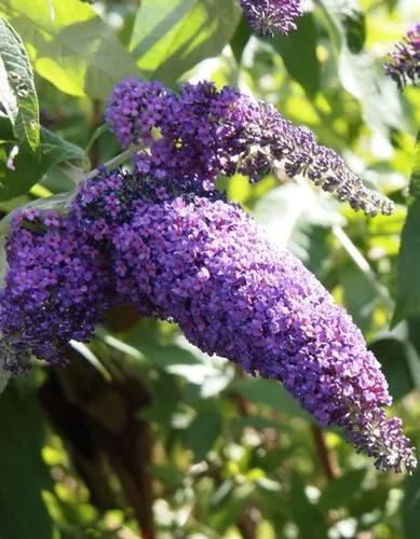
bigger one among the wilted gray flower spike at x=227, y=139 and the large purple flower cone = large purple flower cone
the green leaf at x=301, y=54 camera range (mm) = 1010
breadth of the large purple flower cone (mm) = 53
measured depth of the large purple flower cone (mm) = 768
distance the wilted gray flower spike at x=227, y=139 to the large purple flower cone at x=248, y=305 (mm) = 94
